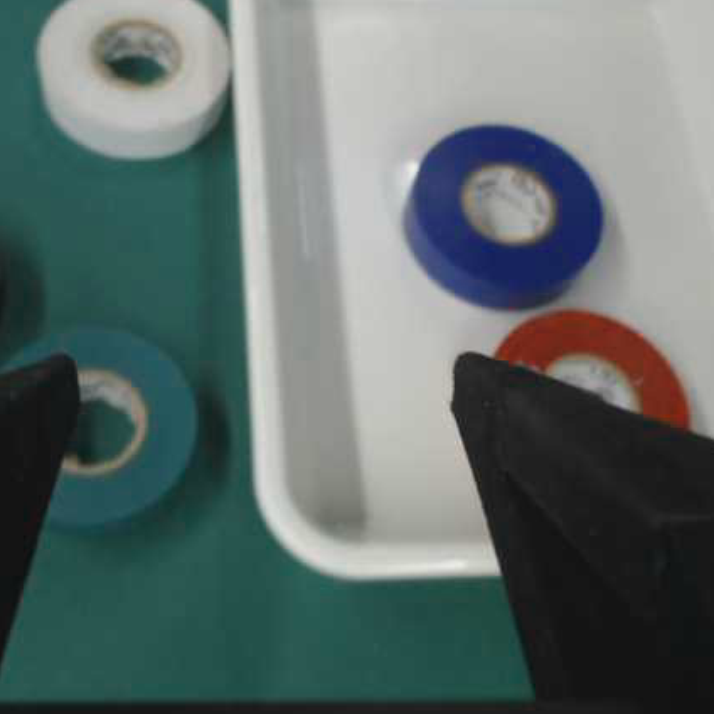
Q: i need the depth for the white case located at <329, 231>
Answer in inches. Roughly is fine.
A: Approximately 17 in.
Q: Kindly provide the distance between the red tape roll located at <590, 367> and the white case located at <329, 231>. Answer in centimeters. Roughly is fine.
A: I get 11 cm.
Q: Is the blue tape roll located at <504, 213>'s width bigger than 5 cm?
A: Yes
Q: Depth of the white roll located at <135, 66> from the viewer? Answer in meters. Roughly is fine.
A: Depth: 0.45 m.
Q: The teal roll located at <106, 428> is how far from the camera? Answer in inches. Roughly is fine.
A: About 15 in from the camera.
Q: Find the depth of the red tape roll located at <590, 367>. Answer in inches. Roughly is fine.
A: Close to 15 in.
